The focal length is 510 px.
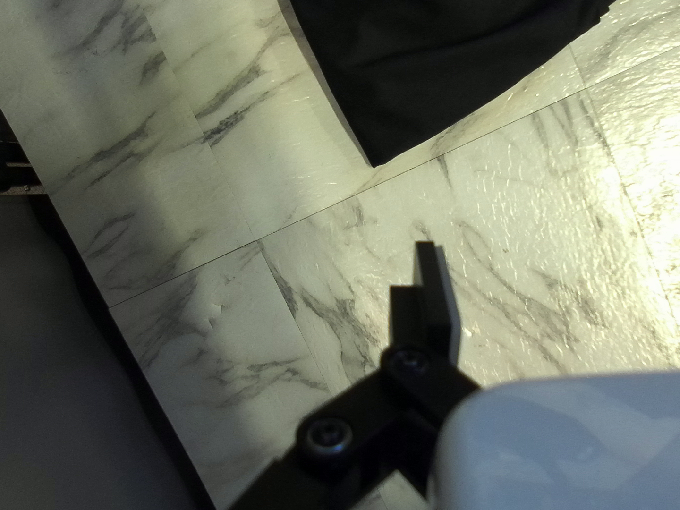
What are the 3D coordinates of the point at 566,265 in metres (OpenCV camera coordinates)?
(0.195, 0.009, 0.434)

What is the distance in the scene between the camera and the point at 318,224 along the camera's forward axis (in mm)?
457

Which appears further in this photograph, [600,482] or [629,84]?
[629,84]

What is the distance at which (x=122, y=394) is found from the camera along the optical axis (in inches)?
19.53

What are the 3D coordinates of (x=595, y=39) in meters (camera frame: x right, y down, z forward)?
(0.204, -0.173, 0.408)

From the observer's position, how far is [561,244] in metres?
0.433

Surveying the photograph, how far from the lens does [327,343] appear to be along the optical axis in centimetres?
46.9

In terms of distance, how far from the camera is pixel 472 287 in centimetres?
44.7

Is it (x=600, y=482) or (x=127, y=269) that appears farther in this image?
(x=127, y=269)

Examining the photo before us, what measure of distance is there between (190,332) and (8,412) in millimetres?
146

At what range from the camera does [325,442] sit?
94 mm

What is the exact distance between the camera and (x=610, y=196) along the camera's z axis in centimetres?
42.2

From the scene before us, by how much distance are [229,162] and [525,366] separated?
317 millimetres

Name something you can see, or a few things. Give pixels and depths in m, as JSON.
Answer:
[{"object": "shirt", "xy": [427, 66], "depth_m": 0.400}]

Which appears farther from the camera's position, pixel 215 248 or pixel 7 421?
pixel 215 248

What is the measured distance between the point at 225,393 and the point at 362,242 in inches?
7.50

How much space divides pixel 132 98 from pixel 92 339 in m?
0.222

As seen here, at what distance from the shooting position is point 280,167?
1.491ft
